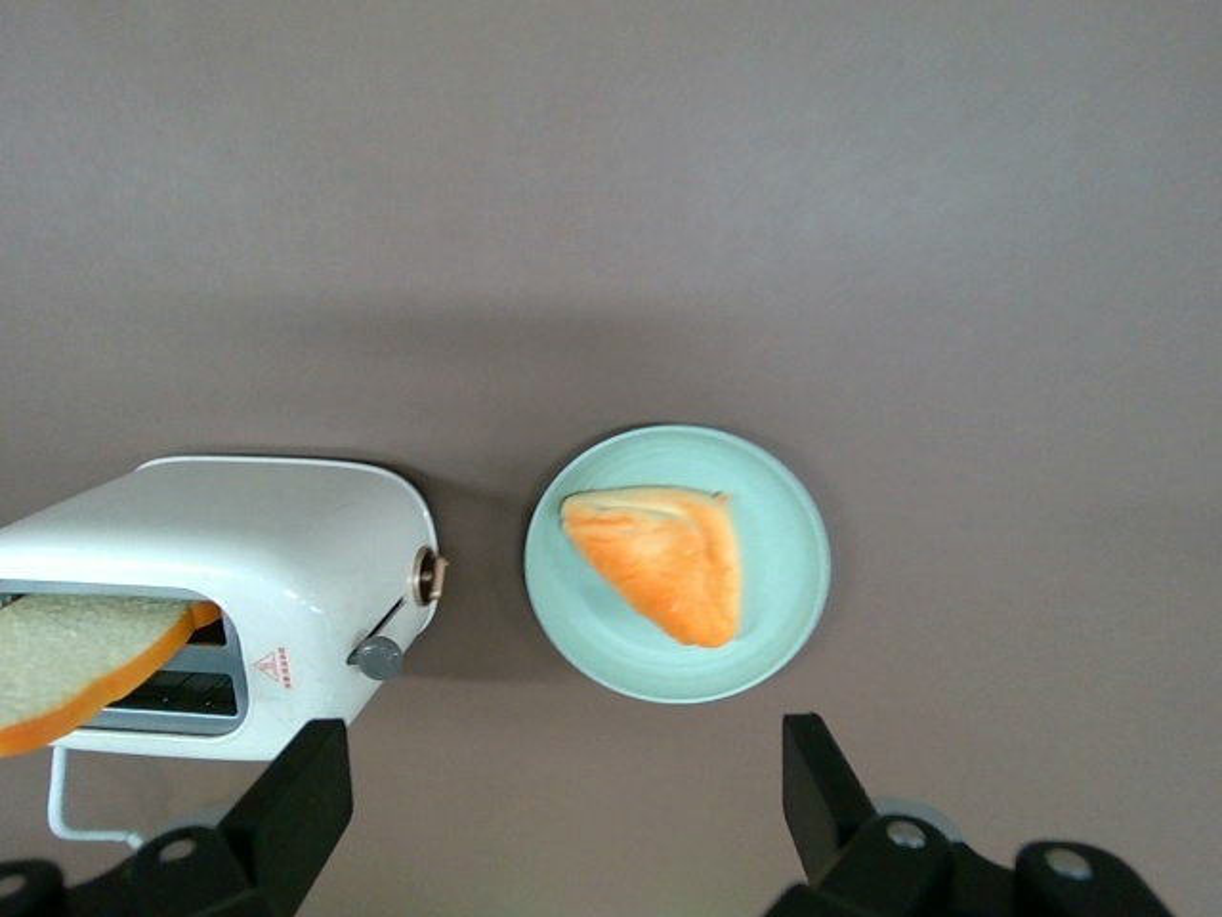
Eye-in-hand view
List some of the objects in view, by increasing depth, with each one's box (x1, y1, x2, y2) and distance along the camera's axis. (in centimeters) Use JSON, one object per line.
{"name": "bread slice", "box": [0, 594, 220, 757], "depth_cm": 34.5}
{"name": "white toaster", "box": [0, 457, 445, 760], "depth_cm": 37.7}
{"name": "bread slice", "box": [561, 487, 743, 648], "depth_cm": 45.6}
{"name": "light blue plate", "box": [525, 426, 831, 703], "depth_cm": 48.6}

